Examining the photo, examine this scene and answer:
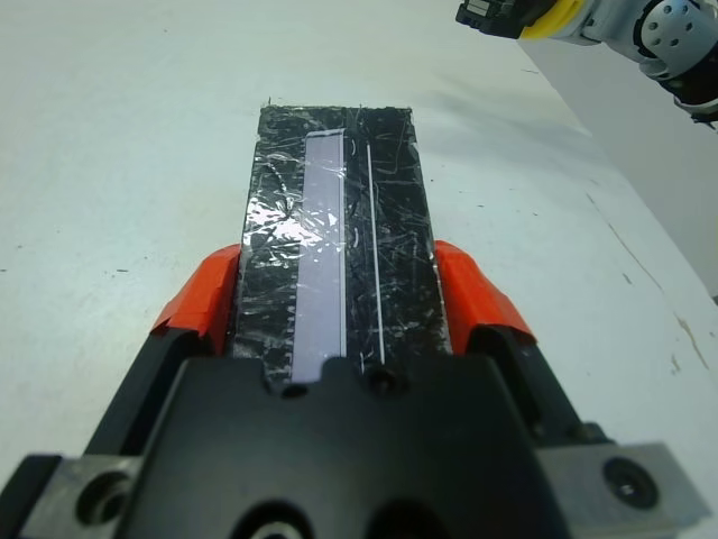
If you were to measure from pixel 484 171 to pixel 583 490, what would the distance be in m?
0.217

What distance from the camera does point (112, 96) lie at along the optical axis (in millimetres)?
183

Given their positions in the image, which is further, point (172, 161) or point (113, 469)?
point (172, 161)

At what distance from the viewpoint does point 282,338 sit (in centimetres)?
9.2

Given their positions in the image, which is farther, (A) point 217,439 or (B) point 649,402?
(B) point 649,402

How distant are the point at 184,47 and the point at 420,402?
28.7 centimetres

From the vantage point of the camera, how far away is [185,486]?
43mm

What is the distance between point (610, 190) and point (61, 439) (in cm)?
34.2

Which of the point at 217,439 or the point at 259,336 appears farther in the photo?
the point at 259,336

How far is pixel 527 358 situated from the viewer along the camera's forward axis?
73 mm

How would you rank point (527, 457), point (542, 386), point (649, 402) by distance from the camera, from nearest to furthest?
point (527, 457) < point (542, 386) < point (649, 402)

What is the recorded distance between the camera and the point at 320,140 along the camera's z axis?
13.1cm

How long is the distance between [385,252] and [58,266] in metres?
0.113

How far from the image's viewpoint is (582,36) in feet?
0.715

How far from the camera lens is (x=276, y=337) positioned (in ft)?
0.303

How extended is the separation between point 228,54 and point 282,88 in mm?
55

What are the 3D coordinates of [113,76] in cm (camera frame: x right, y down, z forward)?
(-13.1, -12.0, 19.4)

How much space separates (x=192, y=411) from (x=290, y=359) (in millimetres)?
39

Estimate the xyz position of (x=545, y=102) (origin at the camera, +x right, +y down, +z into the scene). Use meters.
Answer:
(0.211, -0.185, 0.343)

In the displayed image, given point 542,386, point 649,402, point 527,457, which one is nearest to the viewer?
point 527,457

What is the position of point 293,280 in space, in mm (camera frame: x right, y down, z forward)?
(-14, -1, 101)

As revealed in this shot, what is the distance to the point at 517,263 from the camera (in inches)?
6.87

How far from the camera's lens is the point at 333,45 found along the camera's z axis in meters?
0.304
